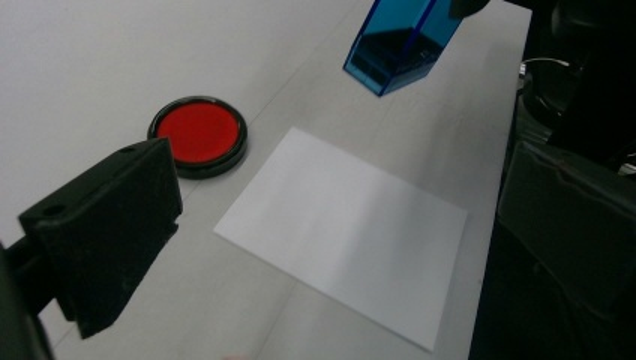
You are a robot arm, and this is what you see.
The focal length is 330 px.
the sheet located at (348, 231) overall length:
14.9 cm
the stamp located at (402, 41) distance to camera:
12.1 cm
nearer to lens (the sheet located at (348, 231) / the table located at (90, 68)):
the sheet
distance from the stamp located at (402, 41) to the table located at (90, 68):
27.0 cm
